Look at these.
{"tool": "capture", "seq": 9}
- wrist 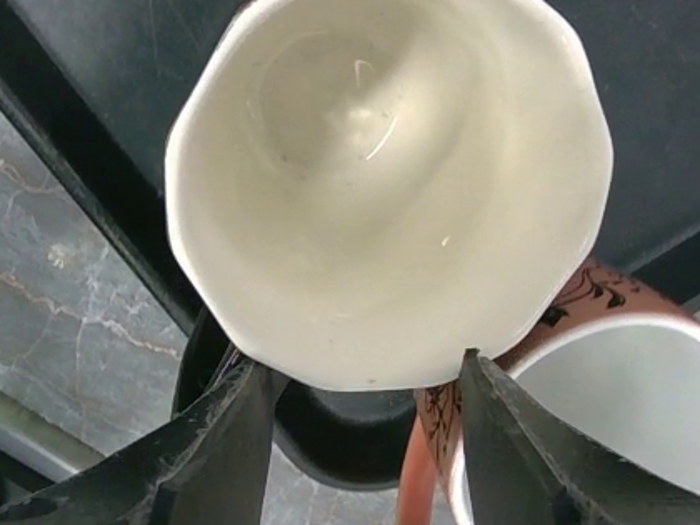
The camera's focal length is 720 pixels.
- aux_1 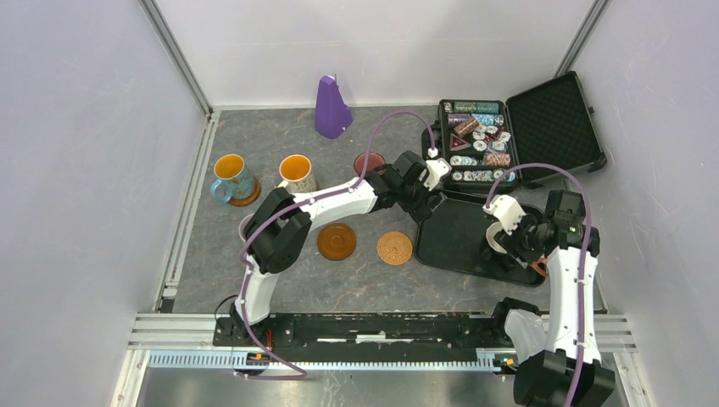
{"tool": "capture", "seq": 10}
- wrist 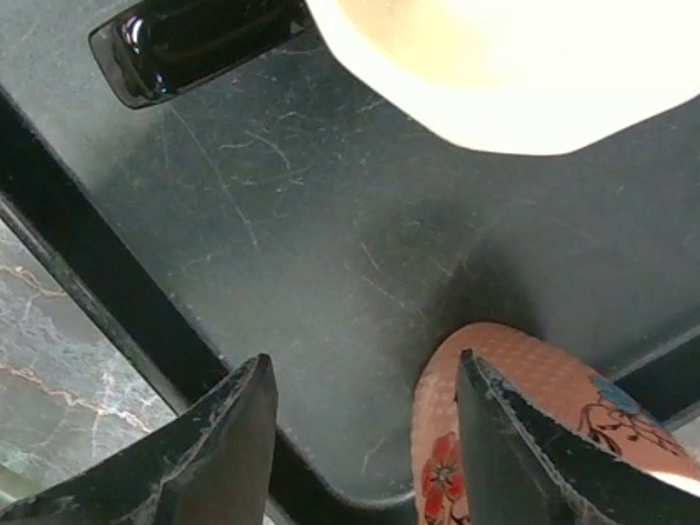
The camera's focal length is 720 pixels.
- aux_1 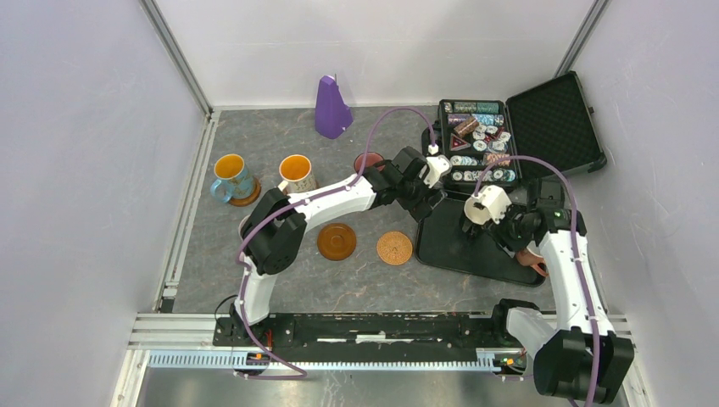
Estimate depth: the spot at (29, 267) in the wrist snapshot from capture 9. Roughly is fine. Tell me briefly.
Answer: I'd estimate 9 inches.
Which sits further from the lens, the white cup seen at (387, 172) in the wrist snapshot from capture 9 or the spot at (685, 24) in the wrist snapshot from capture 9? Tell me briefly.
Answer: The spot at (685, 24) in the wrist snapshot from capture 9 is further.
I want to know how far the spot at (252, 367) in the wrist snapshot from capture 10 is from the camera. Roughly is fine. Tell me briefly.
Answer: Depth: 5 inches.
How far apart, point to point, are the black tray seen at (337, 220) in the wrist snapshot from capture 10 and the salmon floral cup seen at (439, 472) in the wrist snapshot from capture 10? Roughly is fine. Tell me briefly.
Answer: About 3 inches apart.
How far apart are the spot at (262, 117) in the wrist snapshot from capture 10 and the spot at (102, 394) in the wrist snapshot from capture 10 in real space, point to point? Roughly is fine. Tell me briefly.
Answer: They're about 4 inches apart.
